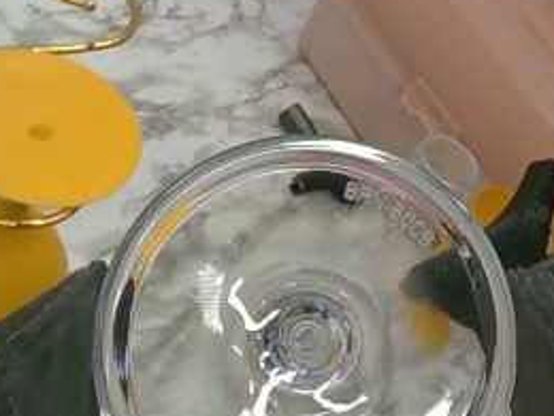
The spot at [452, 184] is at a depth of 0.70 m.
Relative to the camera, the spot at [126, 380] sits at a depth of 0.14 m.
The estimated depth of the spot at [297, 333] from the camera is 0.14 m.
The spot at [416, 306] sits 0.14 m from the camera.
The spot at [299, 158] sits 0.14 m from the camera.
